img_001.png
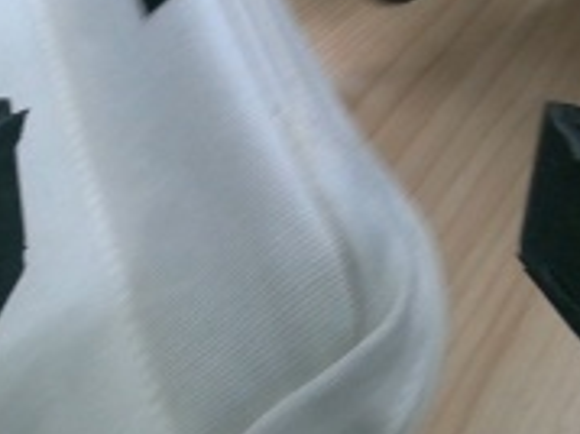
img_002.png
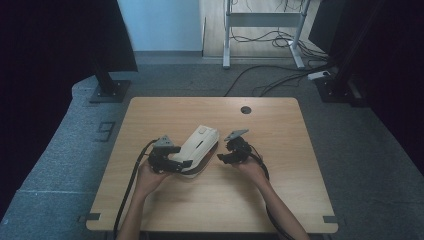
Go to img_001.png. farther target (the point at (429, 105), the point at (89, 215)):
The point at (429, 105).
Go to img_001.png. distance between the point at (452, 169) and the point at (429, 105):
0.025 m.
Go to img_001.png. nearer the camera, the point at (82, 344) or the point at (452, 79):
The point at (82, 344).
